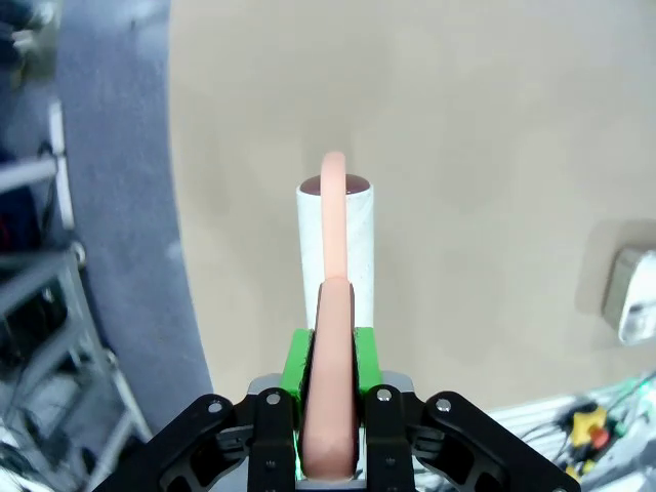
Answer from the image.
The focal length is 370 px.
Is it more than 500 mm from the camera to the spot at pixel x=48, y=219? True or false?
True.

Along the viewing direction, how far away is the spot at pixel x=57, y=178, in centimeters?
105.2 cm.

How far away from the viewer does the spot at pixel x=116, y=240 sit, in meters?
1.144 m.

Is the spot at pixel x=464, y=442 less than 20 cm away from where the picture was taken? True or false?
True.

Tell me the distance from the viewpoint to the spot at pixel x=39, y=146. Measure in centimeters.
102.7 cm.

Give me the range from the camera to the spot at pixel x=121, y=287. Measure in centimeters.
120.0 cm.

